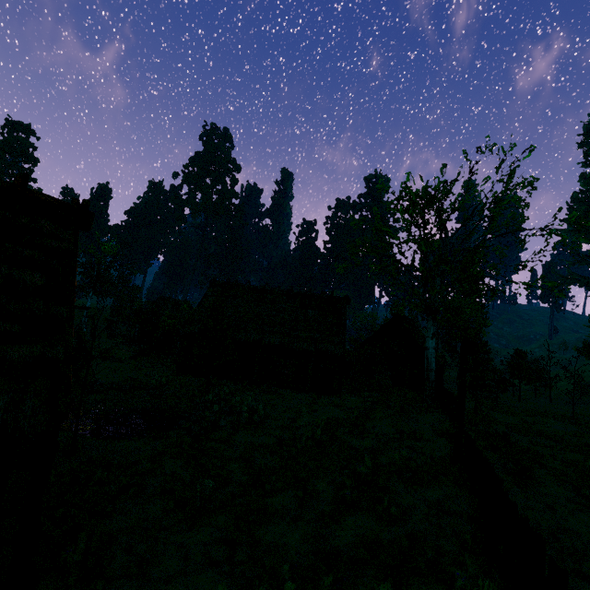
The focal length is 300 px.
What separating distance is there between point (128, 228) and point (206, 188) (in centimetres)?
2068

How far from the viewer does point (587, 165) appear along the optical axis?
65.2m

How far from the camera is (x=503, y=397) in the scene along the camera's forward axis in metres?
37.0

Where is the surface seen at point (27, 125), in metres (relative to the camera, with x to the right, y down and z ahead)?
(-50.75, -32.06, 55.91)

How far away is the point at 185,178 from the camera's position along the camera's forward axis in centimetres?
7175

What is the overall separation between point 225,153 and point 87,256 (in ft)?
144

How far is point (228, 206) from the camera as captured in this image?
7488 centimetres

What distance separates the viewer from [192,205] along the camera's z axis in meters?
69.1

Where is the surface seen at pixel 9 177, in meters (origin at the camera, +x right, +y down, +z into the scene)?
(-54.31, -22.37, 56.16)

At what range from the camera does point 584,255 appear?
66875mm

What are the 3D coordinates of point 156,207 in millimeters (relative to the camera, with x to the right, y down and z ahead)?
(-36920, -23182, 78500)

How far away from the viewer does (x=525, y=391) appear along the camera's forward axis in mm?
50781

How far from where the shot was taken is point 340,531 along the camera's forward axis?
6453mm

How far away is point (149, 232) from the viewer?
77.1m
